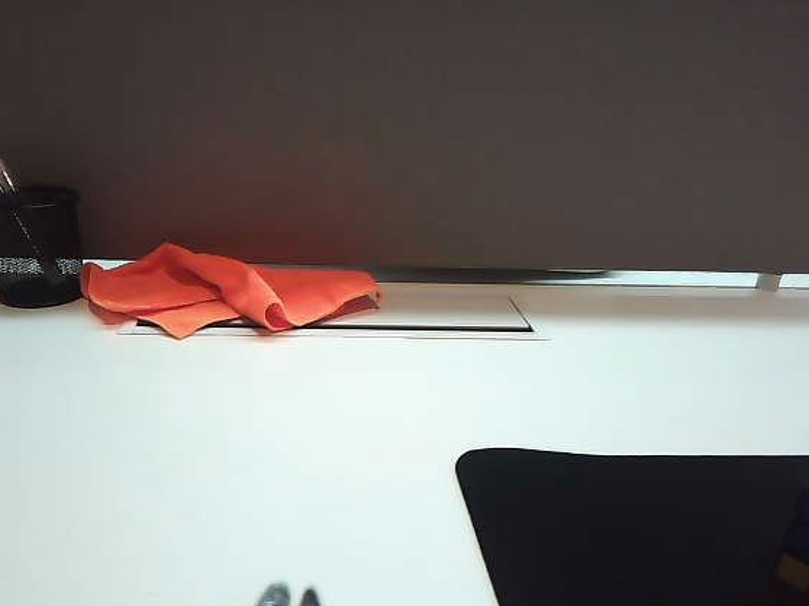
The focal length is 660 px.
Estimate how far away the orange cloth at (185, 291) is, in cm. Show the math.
Physical span ≈ 25.5 cm
Opposite edges: (81, 276), (332, 313)
Span in the image = √((332 − 81)² + (313 − 276)²) = 254 px
Depth = focal length × physical span ÷ span in the image = 660 × 25.5 ÷ 254 = 66.3 cm
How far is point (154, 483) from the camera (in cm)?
39.7
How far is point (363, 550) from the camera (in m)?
0.35
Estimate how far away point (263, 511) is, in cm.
37.6
